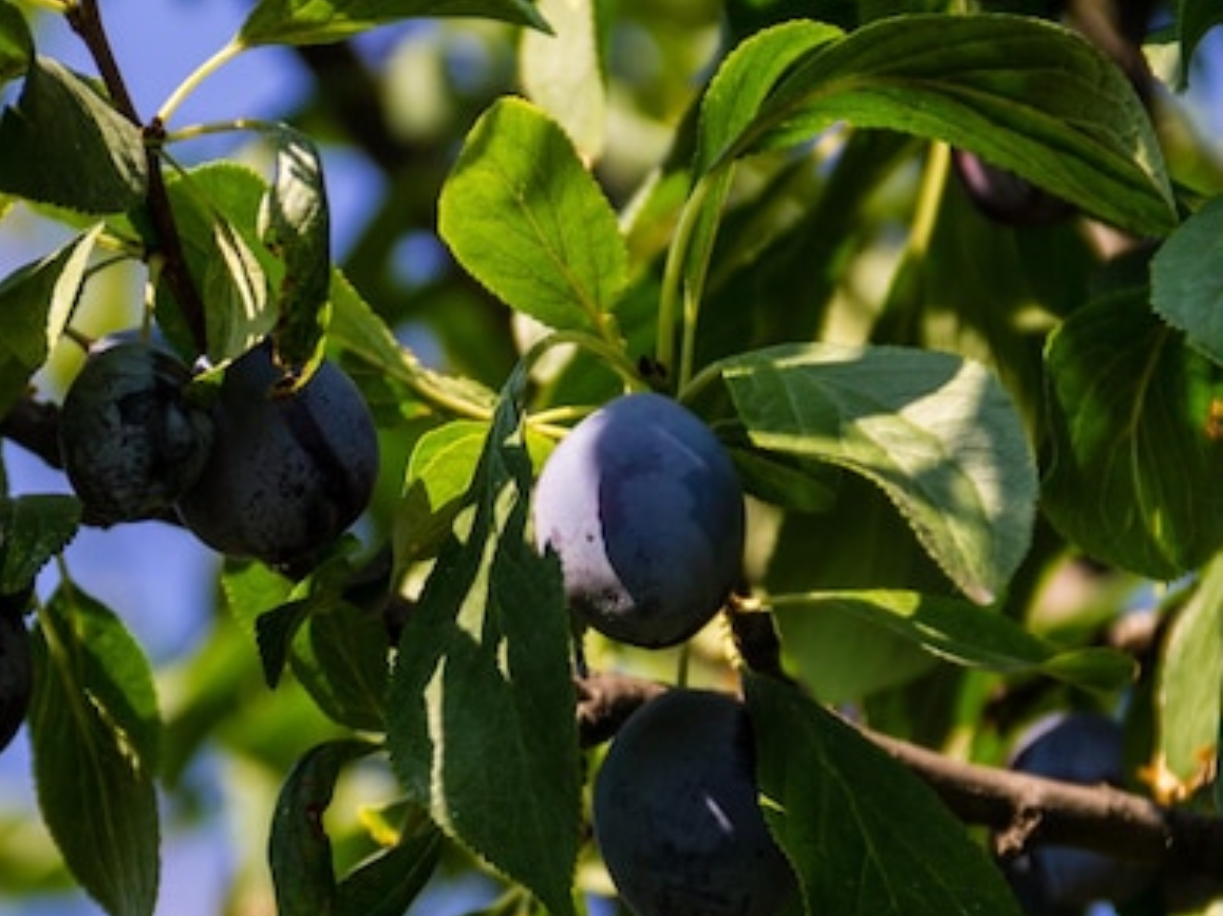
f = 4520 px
Distance of the dark purple plum at (689, 822) from the lens?
[1] 115.3 inches [2] 57.5 inches [3] 28.7 inches [4] 14.3 inches
=> [3]
Taking 60 inches as the threshold, is the green leaf at (492, 679) beyond it from the camera?
[1] No [2] Yes
=> [1]
Estimate the distance from the camera to the point at (850, 841).
[1] 28.5 inches [2] 6.8 inches [3] 3.4 inches [4] 14.0 inches
=> [1]
How far does the point at (106, 832) lie from the point of view of this shot?
[1] 17.6 inches [2] 31.3 inches [3] 55.5 inches [4] 9.9 inches
=> [2]
what is distance of the point at (128, 454) to the camera
[1] 27.8 inches [2] 54.7 inches
=> [1]
